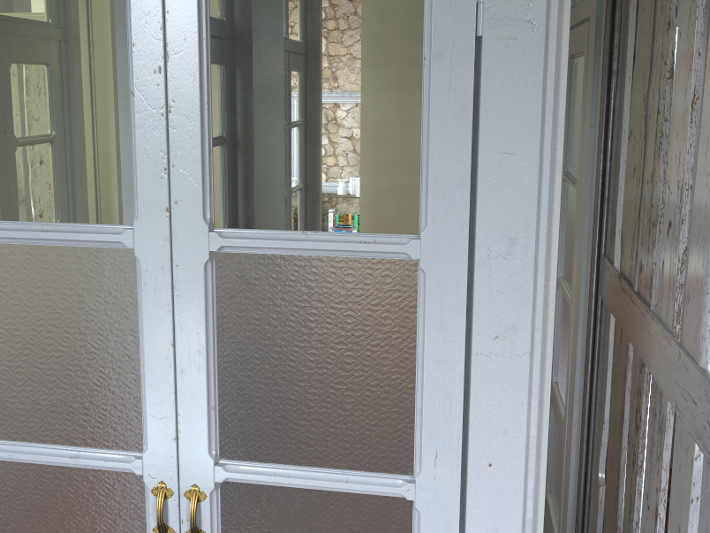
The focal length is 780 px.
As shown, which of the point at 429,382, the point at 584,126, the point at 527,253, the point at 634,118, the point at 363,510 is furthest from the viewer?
the point at 584,126

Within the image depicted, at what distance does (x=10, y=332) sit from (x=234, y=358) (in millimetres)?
437

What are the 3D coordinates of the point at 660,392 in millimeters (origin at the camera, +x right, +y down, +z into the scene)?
(613, 253, 1621)

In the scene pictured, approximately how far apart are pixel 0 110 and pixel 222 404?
2.17 ft

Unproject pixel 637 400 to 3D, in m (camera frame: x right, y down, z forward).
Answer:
(0.64, 0.30, 1.82)

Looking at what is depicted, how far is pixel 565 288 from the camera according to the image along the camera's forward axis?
9.69ft

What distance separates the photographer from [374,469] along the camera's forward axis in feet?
4.63

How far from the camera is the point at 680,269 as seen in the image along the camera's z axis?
1.51 m

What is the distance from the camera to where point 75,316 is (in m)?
1.43

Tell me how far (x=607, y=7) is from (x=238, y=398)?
4.90ft

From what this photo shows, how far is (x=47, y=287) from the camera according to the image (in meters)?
1.42

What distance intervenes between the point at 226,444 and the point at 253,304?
0.89 feet

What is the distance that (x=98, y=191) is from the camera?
1.37 metres

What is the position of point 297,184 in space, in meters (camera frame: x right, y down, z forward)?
(-0.10, -0.14, 1.32)

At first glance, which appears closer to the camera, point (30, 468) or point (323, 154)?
point (323, 154)

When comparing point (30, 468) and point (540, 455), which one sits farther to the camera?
point (30, 468)

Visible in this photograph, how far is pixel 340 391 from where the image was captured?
1.39 metres

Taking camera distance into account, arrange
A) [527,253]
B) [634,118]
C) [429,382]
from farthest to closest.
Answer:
[634,118], [429,382], [527,253]

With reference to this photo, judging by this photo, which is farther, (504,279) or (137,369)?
(137,369)

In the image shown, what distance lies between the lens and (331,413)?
55.1 inches

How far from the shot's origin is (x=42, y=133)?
1.36m

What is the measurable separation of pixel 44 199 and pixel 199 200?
0.30m

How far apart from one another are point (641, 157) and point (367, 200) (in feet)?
2.73
